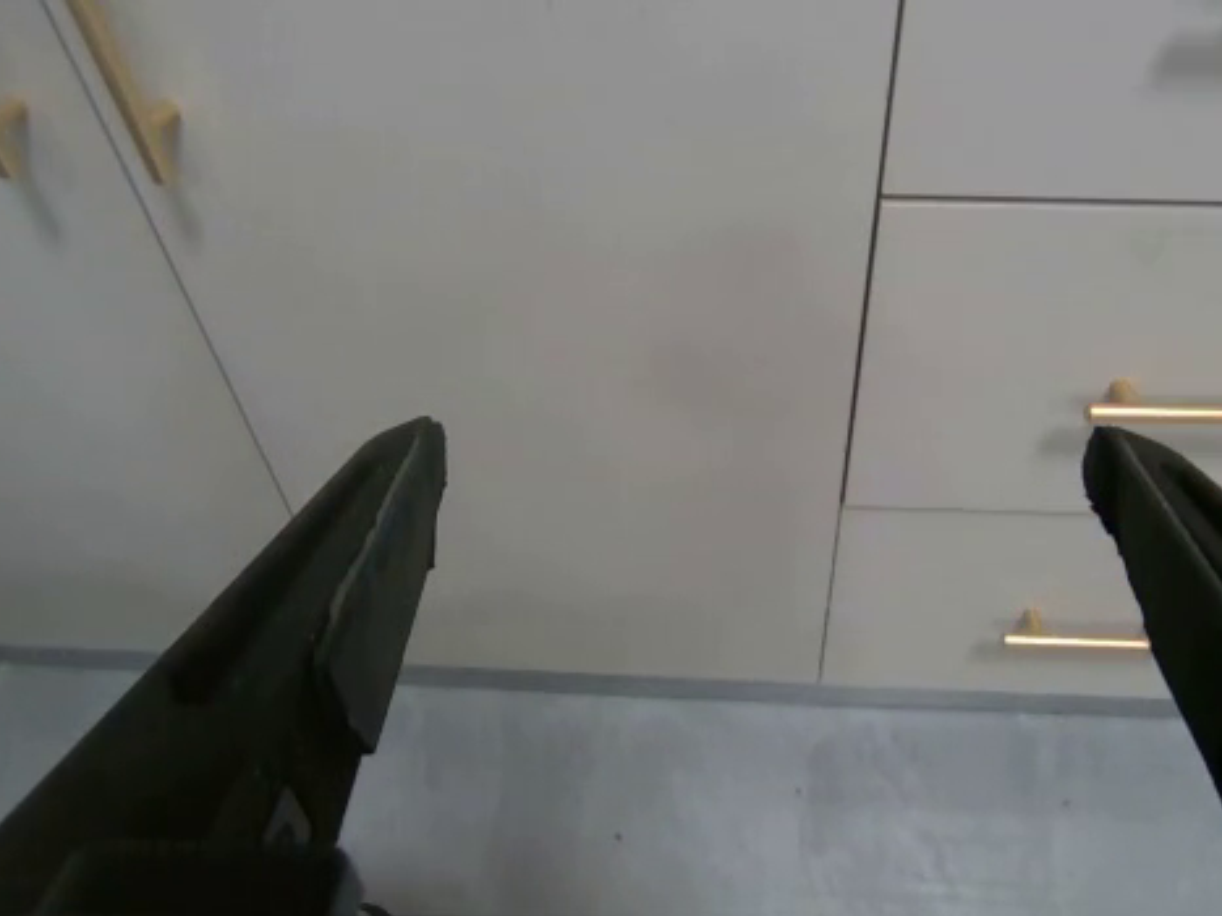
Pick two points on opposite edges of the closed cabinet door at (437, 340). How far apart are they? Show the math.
True size: about 36.4 cm
Edges: (213, 340), (854, 340)
Apparent size = 854 - 213 = 641 px
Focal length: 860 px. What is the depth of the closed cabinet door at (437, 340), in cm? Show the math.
Depth = focal length * true size / apparent size = 860 * 36.4 / 641 = 48.8 cm
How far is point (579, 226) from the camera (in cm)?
42.4
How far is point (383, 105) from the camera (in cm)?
39.1
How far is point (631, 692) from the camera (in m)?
0.78
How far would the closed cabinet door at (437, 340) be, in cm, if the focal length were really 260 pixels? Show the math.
Depth = focal length * true size / apparent size = 260 * 36.4 / 641 = 14.8 cm
